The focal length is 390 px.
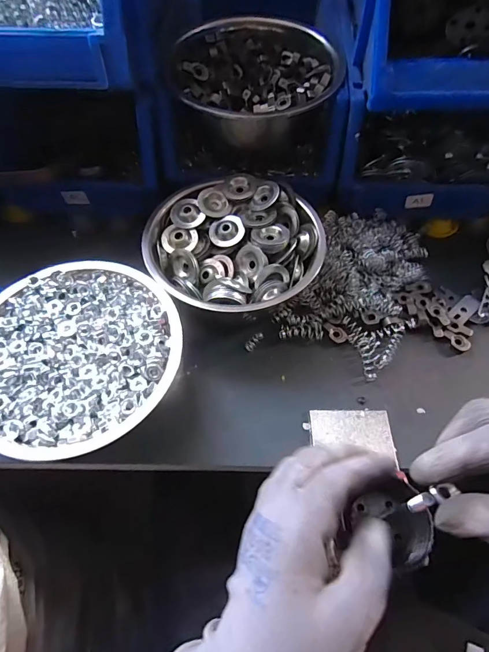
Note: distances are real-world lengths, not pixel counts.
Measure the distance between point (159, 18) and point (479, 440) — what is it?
553 mm

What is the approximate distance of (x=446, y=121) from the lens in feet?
1.354

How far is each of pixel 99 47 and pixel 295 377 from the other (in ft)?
1.125

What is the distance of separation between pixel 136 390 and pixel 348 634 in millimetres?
218

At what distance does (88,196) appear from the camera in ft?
1.532

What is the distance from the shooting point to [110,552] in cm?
63.8

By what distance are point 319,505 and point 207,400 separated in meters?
0.206

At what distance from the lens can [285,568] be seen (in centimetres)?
19.4

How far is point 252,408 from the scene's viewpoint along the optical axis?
15.48 inches

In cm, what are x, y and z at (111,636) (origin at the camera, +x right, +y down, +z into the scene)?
(-20.1, 47.0, 58.9)

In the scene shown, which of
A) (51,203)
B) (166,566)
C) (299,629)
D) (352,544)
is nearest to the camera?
(299,629)

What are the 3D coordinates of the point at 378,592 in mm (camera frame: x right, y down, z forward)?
(67, 133, 195)

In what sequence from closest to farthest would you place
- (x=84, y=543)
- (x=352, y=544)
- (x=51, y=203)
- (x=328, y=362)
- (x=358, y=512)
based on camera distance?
(x=352, y=544)
(x=358, y=512)
(x=328, y=362)
(x=51, y=203)
(x=84, y=543)

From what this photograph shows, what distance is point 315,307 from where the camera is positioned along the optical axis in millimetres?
437

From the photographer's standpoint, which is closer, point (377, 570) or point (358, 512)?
point (377, 570)

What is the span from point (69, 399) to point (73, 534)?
0.399 m

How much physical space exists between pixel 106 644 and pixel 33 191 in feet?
2.117

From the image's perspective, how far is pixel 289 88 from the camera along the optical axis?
429mm

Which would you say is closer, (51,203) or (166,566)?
(51,203)

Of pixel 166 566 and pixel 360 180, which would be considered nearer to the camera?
pixel 360 180

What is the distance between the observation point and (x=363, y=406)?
0.388 meters

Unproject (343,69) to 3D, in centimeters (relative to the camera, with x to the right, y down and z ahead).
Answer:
(11.0, -28.6, 43.4)

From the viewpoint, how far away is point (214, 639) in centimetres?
21.0
